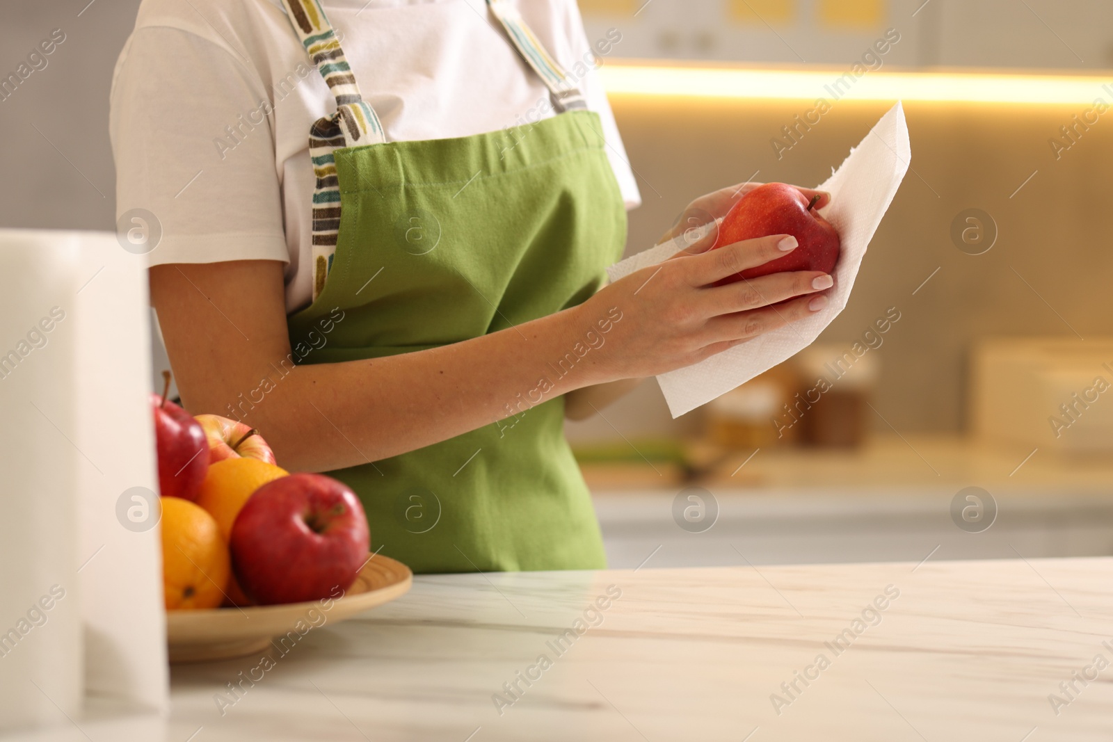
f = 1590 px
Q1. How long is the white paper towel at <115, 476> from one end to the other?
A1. Approximately 8.9 inches.

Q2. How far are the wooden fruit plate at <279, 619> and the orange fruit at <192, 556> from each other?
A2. Approximately 2.3 inches.

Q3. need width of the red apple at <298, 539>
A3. Approximately 3.0 inches.

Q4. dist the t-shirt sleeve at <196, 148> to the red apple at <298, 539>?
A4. Approximately 19.1 inches.

